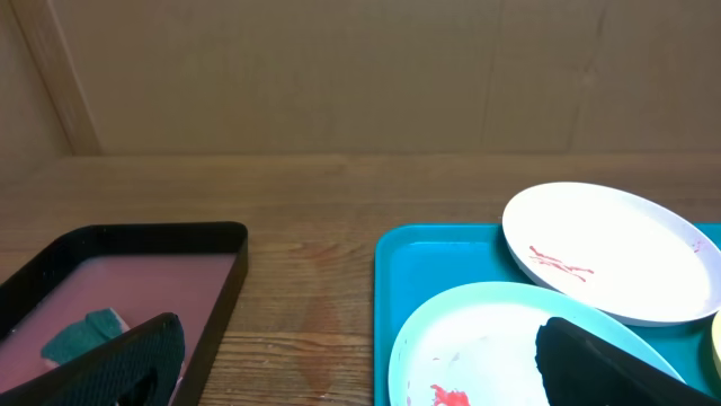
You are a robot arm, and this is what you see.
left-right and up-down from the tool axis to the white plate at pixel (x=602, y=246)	right: 24.3 cm and down: 12.7 cm
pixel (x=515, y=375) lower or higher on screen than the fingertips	lower
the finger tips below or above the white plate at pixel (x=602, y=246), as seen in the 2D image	below
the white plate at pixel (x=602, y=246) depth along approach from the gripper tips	24.0 cm
